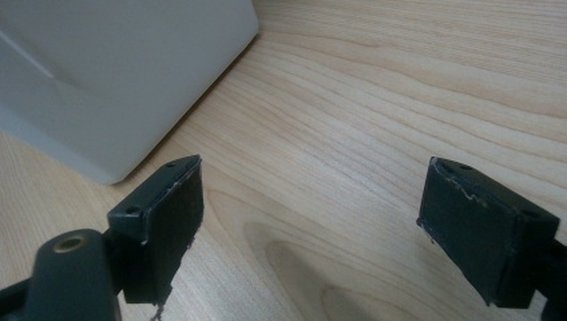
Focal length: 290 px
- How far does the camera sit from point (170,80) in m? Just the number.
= 0.170
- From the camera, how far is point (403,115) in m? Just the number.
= 0.141
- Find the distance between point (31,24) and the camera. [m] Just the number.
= 0.114
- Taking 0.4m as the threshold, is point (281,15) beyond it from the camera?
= no
